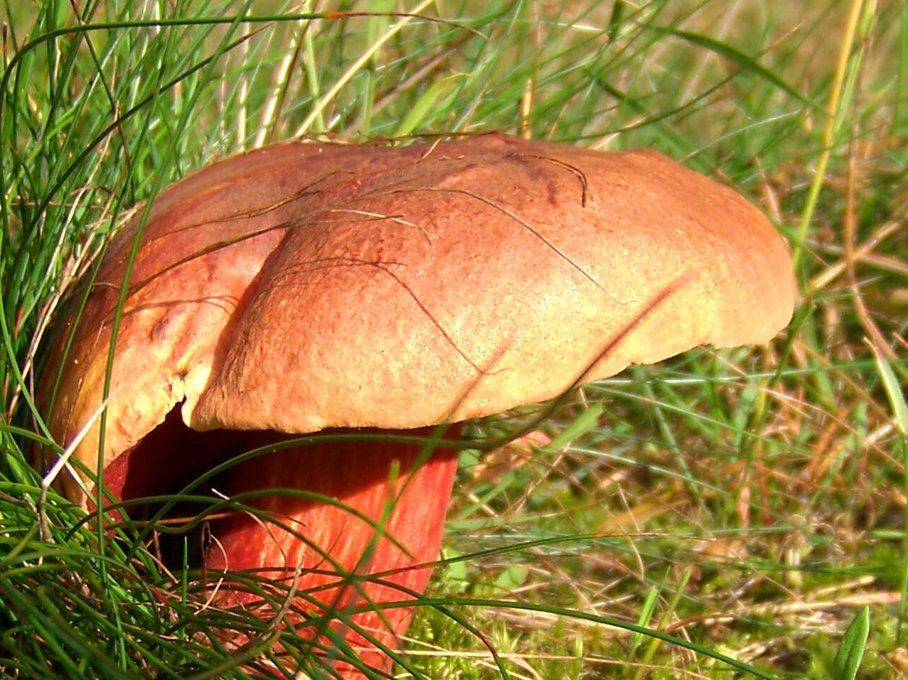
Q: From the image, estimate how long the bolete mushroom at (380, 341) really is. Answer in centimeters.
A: 10.0 centimeters
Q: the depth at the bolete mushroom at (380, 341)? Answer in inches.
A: 6.8 inches
